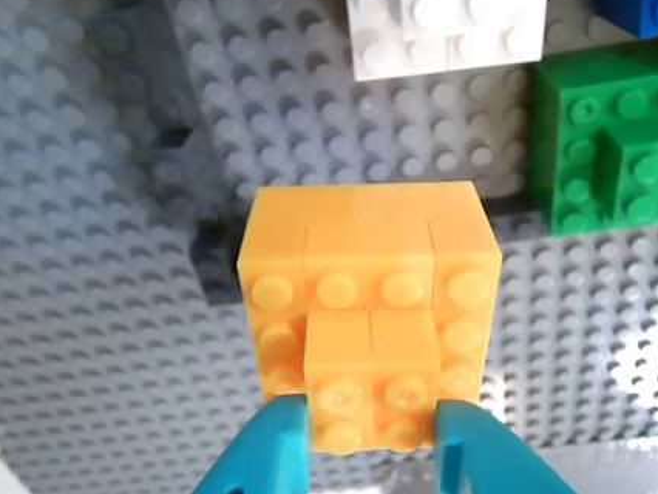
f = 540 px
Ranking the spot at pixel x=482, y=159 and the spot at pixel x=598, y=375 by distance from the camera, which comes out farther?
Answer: The spot at pixel x=598, y=375
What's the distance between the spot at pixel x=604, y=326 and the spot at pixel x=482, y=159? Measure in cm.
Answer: 6.5 centimetres
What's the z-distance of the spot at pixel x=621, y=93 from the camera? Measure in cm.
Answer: 9.3 centimetres
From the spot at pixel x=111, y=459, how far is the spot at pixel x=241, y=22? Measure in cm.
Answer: 14.8 centimetres
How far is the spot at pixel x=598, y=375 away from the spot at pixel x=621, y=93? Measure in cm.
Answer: 9.7 centimetres
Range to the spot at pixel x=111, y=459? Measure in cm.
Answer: 18.3 centimetres
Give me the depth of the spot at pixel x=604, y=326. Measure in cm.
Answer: 14.7 centimetres
